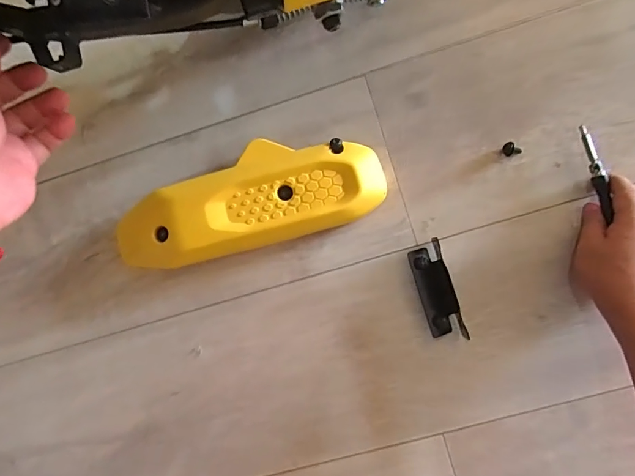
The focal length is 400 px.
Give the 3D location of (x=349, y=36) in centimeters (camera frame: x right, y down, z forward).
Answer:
(3.5, -22.2, 44.6)

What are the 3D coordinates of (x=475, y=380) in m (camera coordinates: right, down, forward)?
(0.169, 0.153, 0.433)

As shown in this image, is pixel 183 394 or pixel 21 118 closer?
pixel 21 118

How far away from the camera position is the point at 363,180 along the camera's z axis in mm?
419

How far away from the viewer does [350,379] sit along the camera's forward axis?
0.443 m

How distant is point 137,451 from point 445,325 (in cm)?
37.5

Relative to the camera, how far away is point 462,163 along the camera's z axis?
0.437 metres

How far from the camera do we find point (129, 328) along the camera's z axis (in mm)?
466

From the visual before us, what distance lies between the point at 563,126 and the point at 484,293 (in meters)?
0.192

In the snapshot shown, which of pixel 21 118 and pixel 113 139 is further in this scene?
pixel 113 139

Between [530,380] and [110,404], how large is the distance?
1.550ft

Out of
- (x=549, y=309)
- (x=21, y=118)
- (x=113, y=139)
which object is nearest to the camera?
(x=21, y=118)

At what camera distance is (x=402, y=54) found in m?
0.441

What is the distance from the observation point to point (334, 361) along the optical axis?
445 mm

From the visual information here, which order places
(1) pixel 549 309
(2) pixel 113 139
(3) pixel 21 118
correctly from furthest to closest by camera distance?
(2) pixel 113 139, (1) pixel 549 309, (3) pixel 21 118

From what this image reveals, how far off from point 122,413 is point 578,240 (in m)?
0.533

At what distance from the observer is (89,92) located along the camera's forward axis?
0.465m

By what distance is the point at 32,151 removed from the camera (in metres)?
0.283

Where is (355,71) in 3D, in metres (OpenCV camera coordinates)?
(0.042, -0.185, 0.450)

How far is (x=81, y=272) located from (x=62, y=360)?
0.353 ft

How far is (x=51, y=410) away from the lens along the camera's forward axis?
47.4 centimetres

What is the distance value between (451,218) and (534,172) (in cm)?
9.7

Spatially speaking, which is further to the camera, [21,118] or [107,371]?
[107,371]
